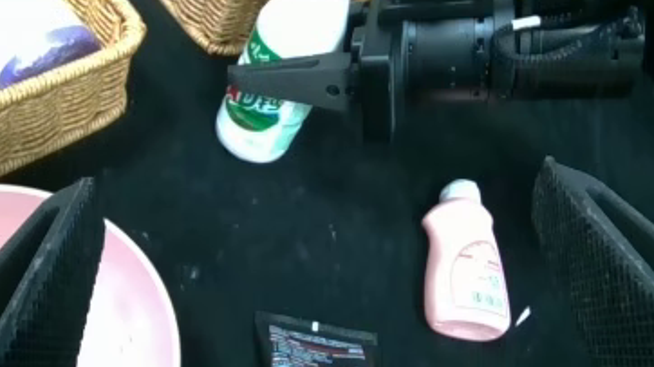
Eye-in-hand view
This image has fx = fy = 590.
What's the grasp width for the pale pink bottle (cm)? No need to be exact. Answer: 5
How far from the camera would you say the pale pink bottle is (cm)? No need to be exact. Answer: 36
